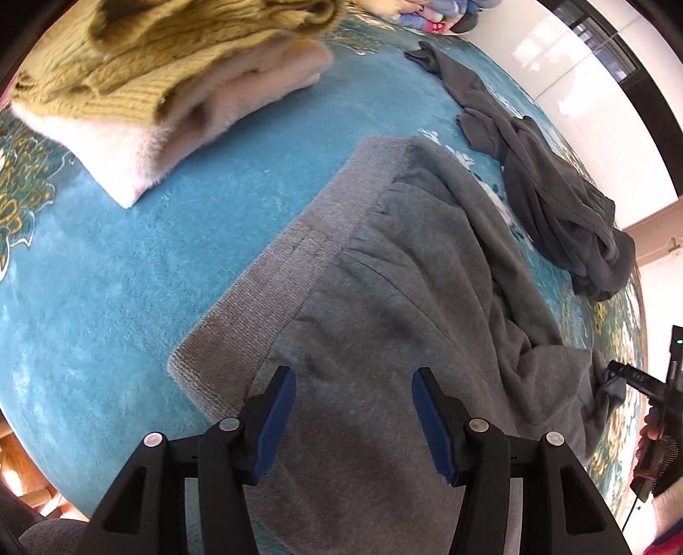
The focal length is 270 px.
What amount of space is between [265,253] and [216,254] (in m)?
0.034

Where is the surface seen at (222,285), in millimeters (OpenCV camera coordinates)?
(-72, 4, 154)

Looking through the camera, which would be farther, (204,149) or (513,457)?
(204,149)

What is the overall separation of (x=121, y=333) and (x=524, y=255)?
15.87 inches

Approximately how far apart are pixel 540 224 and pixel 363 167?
0.844 feet

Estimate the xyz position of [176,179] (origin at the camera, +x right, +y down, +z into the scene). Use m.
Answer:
(-0.122, -0.075, 0.166)

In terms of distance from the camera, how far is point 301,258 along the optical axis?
0.163m

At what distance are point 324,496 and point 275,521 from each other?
31mm

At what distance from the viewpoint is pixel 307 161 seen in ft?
0.700

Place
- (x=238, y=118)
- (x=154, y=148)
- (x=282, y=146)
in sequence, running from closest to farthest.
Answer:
(x=154, y=148) < (x=238, y=118) < (x=282, y=146)

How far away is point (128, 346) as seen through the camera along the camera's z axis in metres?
0.119

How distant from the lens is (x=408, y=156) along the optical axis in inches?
8.26

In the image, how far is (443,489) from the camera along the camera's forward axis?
120mm

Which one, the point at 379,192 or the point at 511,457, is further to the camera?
the point at 379,192

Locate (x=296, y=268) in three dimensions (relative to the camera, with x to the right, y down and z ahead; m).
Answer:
(-0.027, -0.005, 0.159)

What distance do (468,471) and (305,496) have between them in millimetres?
96

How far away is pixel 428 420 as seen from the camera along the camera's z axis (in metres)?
0.082

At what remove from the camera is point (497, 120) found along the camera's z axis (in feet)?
1.042

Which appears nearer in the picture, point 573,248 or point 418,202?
point 418,202

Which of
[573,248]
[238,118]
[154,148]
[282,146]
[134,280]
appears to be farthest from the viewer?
[573,248]

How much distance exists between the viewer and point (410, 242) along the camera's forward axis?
0.178 m

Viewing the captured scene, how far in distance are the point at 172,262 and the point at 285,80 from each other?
0.505 feet

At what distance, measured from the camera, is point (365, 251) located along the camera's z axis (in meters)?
0.171
